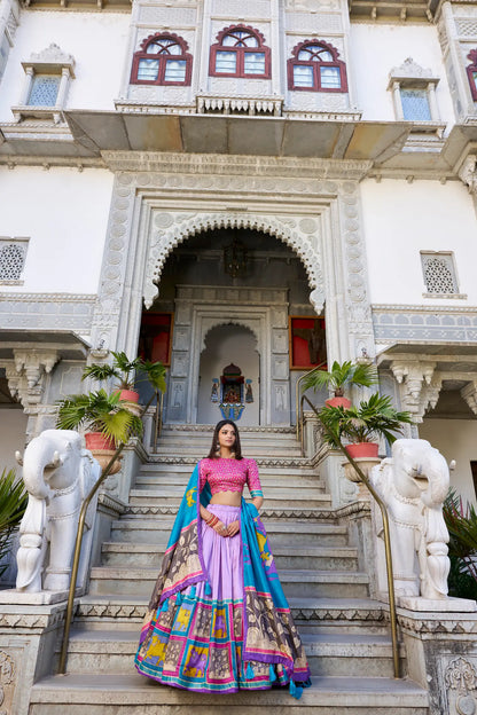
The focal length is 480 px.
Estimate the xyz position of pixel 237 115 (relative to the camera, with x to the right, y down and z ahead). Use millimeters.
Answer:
(-9, -3632, 7242)

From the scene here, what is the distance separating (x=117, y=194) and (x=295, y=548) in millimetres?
5784

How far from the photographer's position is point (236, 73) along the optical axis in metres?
7.75

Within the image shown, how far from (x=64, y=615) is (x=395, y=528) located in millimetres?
2287

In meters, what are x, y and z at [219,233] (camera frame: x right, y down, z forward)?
(-0.41, -2.69, 10.47)

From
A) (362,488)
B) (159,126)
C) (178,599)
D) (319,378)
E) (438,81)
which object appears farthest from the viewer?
(438,81)

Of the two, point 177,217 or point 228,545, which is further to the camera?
point 177,217

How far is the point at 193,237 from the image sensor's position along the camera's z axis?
10.4m

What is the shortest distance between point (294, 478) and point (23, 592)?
396 cm

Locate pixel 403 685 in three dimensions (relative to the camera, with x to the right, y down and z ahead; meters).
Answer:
(0.95, 1.90, 2.80)

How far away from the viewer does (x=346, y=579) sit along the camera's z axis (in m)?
3.96

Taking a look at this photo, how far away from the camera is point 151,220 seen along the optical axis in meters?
7.57

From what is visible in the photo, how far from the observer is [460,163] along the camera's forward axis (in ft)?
24.7

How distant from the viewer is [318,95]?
778 centimetres

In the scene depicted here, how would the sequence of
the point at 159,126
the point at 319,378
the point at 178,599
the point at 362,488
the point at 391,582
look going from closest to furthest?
1. the point at 178,599
2. the point at 391,582
3. the point at 362,488
4. the point at 319,378
5. the point at 159,126

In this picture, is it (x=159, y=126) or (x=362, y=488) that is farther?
(x=159, y=126)

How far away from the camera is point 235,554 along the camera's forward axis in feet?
8.93

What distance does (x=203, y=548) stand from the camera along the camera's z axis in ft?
8.87

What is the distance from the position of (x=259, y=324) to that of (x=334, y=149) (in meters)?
4.14

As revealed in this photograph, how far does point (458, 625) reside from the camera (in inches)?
110

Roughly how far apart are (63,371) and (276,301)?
534 cm

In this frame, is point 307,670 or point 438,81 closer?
point 307,670

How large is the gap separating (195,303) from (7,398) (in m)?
4.27
